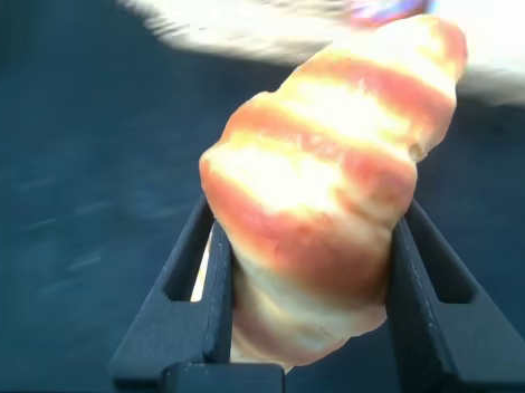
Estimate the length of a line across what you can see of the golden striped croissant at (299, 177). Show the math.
True span ≈ 5.4 cm
Endpoints: (211, 148), (403, 211)
Span in pixels = √((403 - 211)² + (211 - 148)²) = 202 px
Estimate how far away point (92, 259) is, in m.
0.233
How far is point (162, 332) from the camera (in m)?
0.069
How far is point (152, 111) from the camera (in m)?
0.216
